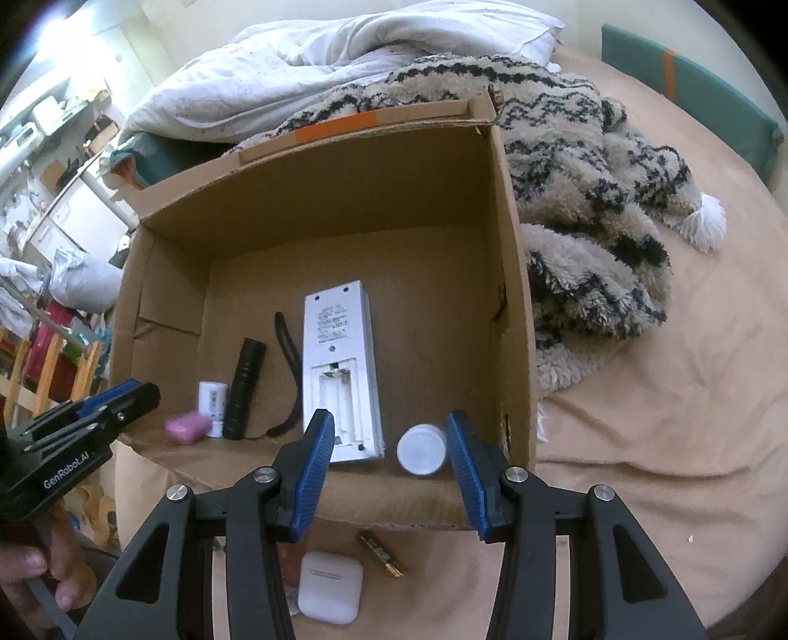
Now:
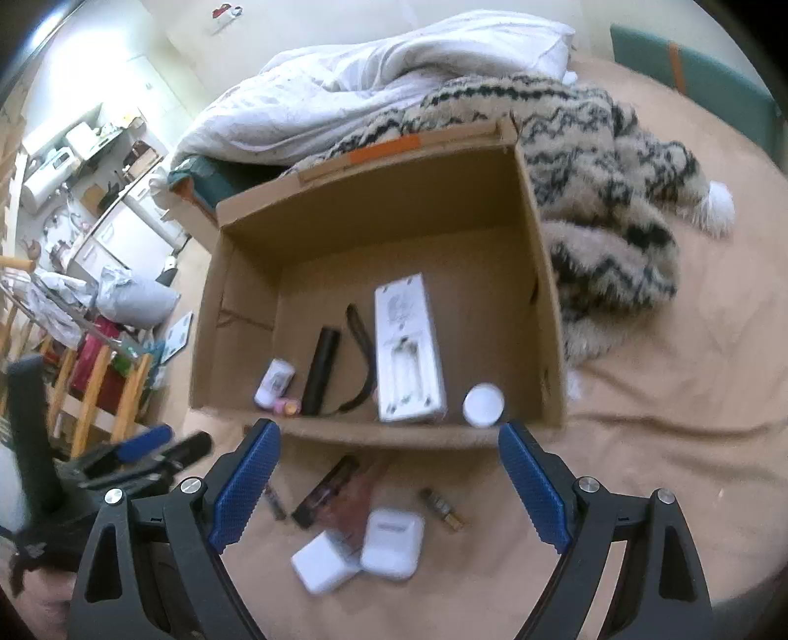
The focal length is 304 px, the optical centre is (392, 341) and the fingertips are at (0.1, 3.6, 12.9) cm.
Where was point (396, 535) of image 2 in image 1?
[332, 581]
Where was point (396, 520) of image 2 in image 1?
[332, 567]
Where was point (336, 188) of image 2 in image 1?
[278, 168]
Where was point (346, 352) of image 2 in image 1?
[275, 368]
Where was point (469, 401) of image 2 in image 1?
[405, 446]
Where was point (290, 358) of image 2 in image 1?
[215, 371]
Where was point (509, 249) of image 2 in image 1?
[475, 253]
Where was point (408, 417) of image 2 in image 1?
[337, 462]
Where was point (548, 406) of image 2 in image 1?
[508, 448]
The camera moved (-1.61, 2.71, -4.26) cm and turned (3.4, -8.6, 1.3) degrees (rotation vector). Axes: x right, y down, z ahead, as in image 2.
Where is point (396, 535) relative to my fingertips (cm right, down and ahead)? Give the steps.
Same point in image 1: (332, 581)
Lens distortion: too large to triangulate
Depth ≈ 18.3 cm
Right of the camera ≈ 0.3 cm
Down from the camera ≈ 13.7 cm
From the fingertips = (right, down, depth) - fingertips = (0.3, 13.7, 18.3) - (0.1, 3.6, 12.9) = (0.2, 10.1, 5.4) cm
Between the fingers? no
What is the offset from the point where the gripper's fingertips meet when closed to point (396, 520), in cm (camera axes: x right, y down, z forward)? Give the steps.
Same point in image 1: (332, 567)
Lens distortion: too large to triangulate
Depth ≈ 19.0 cm
Right of the camera ≈ 0.3 cm
Down from the camera ≈ 12.8 cm
From the fingertips = (right, down, depth) - fingertips = (0.3, 12.8, 19.0) - (0.1, 3.6, 12.9) = (0.2, 9.2, 6.1) cm
Between the fingers? no
